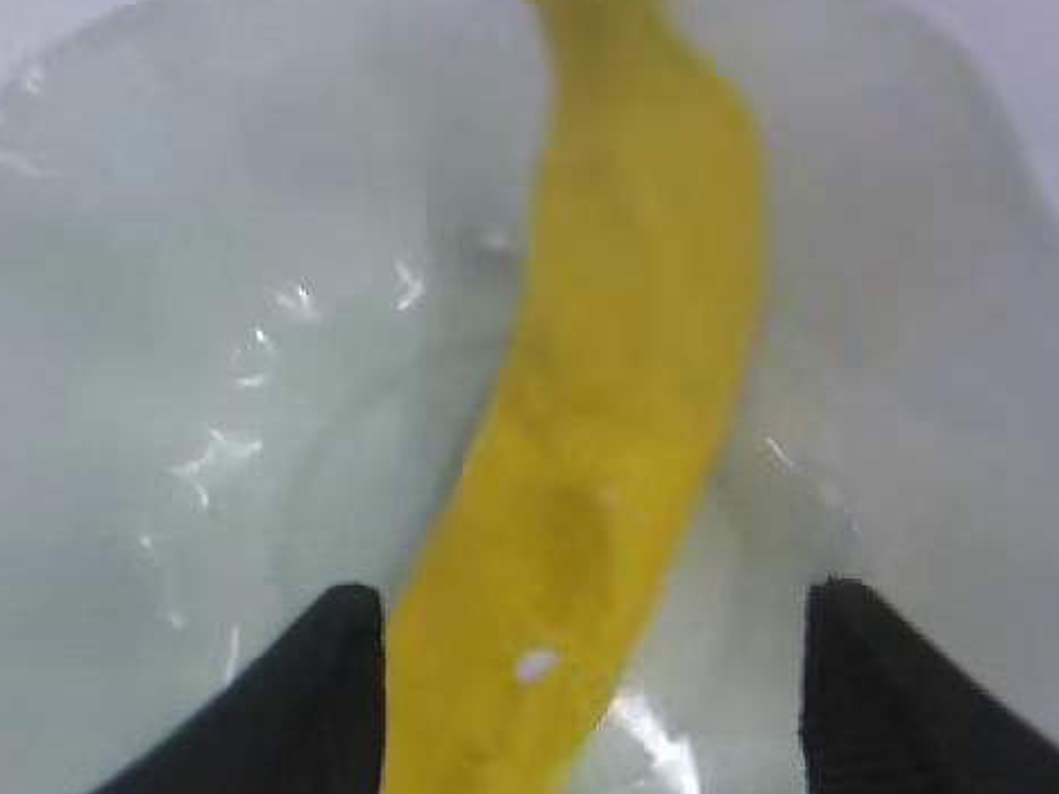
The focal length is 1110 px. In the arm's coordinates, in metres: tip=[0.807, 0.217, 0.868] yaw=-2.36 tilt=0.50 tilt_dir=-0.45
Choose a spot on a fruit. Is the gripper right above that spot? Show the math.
Fruit: at (606, 450)
Spot straight below the gripper: (655, 600)
Gap right in the picture: about -0.007 m
Gap up in the picture: about 0.024 m
Picture right, in the arm's axes = (cos(yaw), sin(yaw)) = (cos(-2.36), sin(-2.36)) = (-0.710, -0.704)
Picture up, in the arm's axes = (-sin(yaw), cos(yaw)) = (0.704, -0.710)
Move = gap right * picture right + gap up * picture up = -0.007 * (-0.710, -0.704) + 0.024 * (0.704, -0.710) = (0.022, -0.012) m
Goal = tip + move = (0.807, 0.217) + (0.022, -0.012) = (0.829, 0.205) m
Distance to move = sqrt(0.022^2 + (-0.012)^2) = 0.025 m
Lined up (within 0.02 m)? 0.025 >= 0.02, so no
